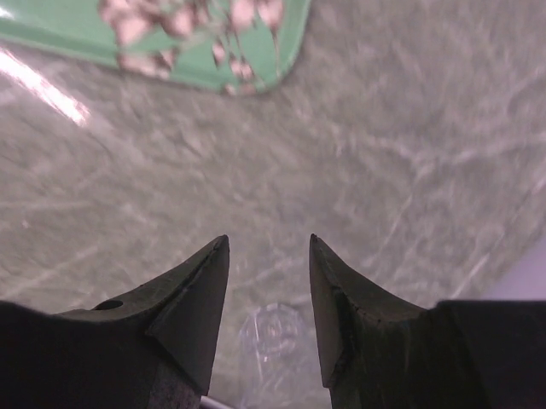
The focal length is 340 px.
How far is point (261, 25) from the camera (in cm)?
24.6
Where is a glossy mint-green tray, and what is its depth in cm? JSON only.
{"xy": [232, 46], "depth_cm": 24.6}
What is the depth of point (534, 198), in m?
0.357
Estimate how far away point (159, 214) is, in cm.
28.2
